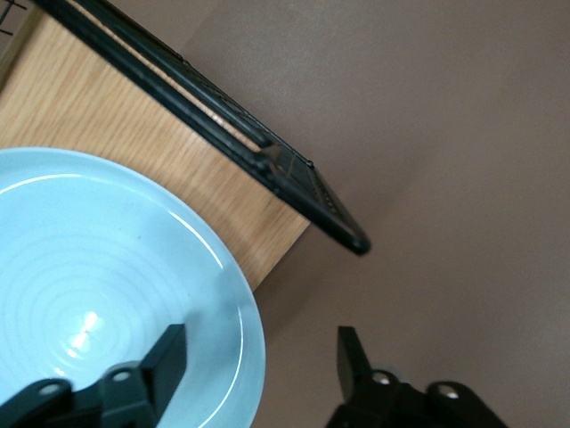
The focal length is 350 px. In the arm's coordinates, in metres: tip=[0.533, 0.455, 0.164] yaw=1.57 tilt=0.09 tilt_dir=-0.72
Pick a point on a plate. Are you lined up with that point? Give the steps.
Plate: at (90, 267)
Going straight down, the gripper lands at: (264, 339)
Error right in the image ≈ -0.086 m
Error up in the image ≈ 0.034 m
Image right, in the arm's axes = (cos(yaw), sin(yaw)) = (cos(1.57), sin(1.57)) = (0.001, 1.000)
Image up, in the arm's axes = (-sin(yaw), cos(yaw)) = (-1.000, 0.001)
Move = error right · image right + error up · image up = -0.086 · (0.001, 1.000) + 0.034 · (-1.000, 0.001) = (-0.034, -0.086) m
Goal = tip + move = (0.533, 0.455) + (-0.034, -0.086) = (0.499, 0.369) m
Length of the move = √((-0.034)² + (-0.086)²) = 0.092 m
Lined up (within 0.02 m)? 0.092 ≥ 0.02, so no
